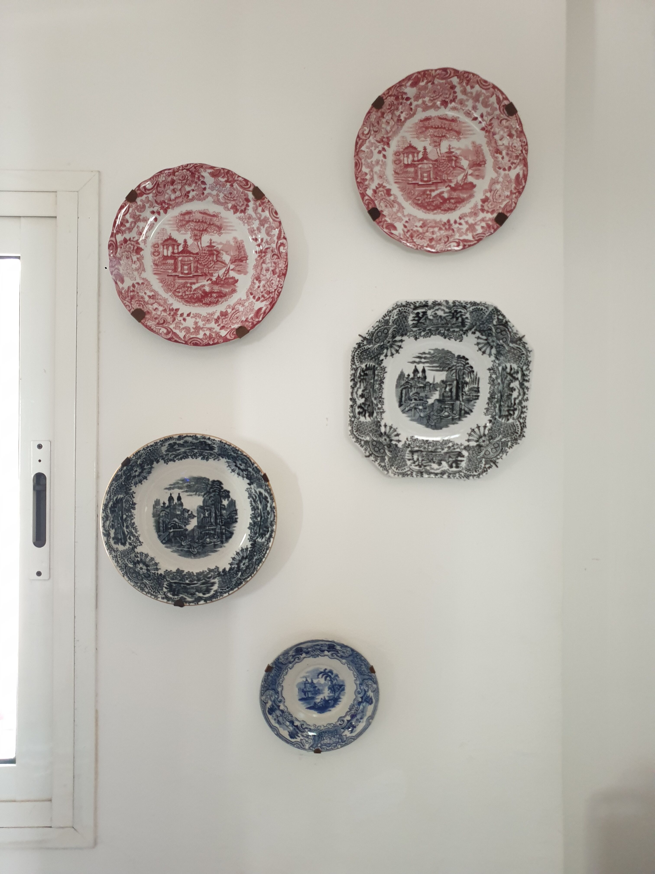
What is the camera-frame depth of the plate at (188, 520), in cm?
91.2
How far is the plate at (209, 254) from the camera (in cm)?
91.7
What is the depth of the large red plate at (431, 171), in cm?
92.7
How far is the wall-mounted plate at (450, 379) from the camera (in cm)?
91.8
